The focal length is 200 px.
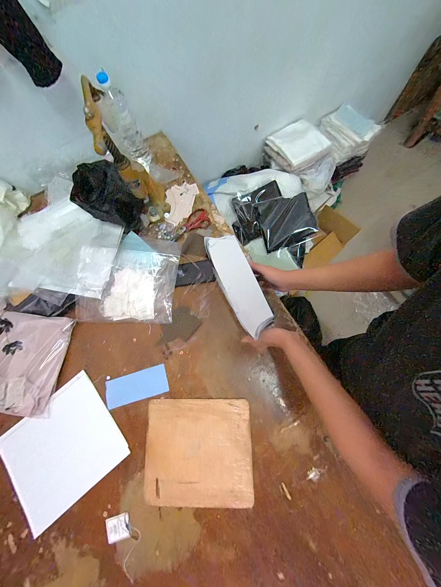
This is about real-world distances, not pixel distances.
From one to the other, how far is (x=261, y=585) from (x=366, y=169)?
215.3 cm

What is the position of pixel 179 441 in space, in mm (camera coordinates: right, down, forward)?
(-116, 415, 551)

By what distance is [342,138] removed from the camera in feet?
3.938

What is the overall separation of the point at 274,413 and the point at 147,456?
37.6 centimetres

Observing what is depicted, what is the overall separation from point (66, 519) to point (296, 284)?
0.866m

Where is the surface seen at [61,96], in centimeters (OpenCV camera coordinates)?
(-50.8, -63.2, 63.0)

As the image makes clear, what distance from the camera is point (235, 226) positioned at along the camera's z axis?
1.105m

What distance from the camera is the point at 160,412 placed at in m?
0.572

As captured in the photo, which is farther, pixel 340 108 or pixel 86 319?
pixel 340 108

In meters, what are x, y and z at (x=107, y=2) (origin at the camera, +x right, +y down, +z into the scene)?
(-0.325, -0.835, 0.564)

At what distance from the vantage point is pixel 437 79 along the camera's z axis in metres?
1.191

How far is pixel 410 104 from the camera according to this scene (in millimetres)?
1387

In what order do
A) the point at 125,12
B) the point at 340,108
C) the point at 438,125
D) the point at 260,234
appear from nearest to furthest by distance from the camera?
the point at 125,12 < the point at 260,234 < the point at 340,108 < the point at 438,125

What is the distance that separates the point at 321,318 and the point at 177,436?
45.24 inches

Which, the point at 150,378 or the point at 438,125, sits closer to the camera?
the point at 150,378

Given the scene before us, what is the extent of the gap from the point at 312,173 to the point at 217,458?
1.454 meters

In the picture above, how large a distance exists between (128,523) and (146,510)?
46 millimetres

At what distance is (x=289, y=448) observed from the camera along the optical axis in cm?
53.3

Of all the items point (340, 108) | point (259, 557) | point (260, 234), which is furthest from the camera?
point (340, 108)

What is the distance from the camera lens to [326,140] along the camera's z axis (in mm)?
1165

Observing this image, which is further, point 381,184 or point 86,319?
point 381,184

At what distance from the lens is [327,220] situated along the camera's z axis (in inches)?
44.34

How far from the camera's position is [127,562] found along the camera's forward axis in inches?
19.56
